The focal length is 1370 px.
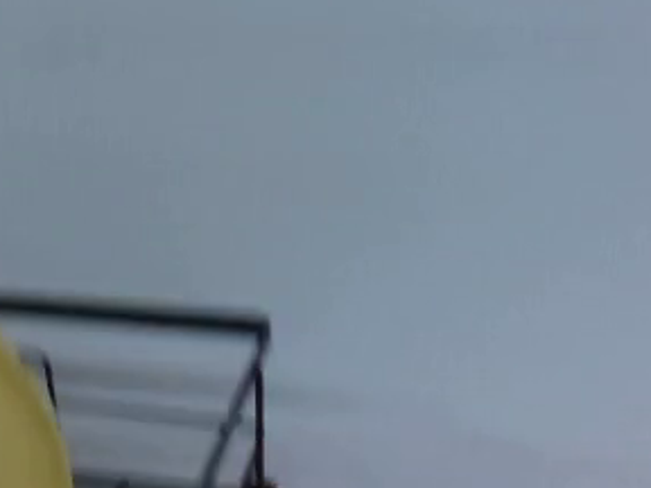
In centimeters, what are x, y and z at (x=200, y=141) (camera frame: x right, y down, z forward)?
(-5.9, -4.9, 64.7)

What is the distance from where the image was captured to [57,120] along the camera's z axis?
2.155ft

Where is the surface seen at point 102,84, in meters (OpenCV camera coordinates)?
(-0.105, -0.076, 0.642)

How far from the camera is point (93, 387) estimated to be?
71.6 centimetres

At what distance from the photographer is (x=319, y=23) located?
0.604 metres

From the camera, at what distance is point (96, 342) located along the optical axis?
71.9 centimetres

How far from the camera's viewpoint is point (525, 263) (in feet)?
2.112

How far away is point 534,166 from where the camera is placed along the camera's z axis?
0.618m

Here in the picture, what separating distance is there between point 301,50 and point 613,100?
13.6 centimetres

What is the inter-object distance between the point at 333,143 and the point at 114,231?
0.127m

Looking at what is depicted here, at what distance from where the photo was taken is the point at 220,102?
2.080 ft

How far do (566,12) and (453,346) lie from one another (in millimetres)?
178

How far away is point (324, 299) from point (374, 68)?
126mm

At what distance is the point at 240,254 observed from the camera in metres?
0.673

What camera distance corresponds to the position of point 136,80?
63.7 cm

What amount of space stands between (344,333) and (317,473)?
0.069m

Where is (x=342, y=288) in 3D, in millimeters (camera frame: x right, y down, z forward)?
(8, 21, 671)

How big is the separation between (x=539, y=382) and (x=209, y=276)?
0.168 m
